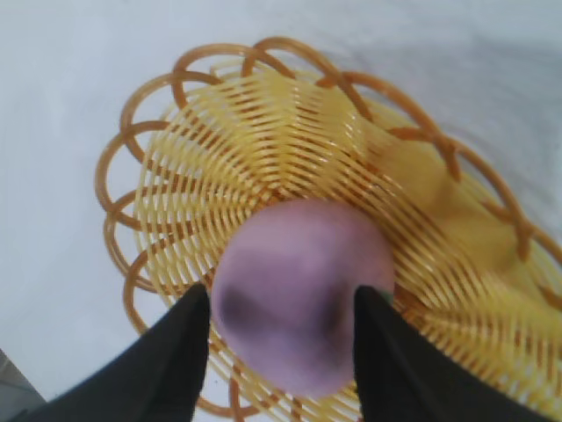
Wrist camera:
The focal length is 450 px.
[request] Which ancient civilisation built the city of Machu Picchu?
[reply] Machu Picchu was built by the Inca civilisation in the 15th century.
[request] Where along the depth axis is the point at (487, 345), counting from the camera? Give it in cm.
[reply] 14.3 cm
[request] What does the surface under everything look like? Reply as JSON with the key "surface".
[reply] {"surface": "pale, whitish-grey surface"}
[request] How far does the point at (385, 221) lie from the point of view of this shot? Give it in cm.
[reply] 15.2 cm
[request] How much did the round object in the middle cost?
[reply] Can't tell from the photo
[request] How far does the point at (264, 394) sit from the basket at pixel (176, 176)? Give it in cm.
[reply] 9.3 cm
[request] Check: the basket at pixel (176, 176) nearer than 10 cm to camera?
[reply] No
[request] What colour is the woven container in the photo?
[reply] Yellow, with a tan rim
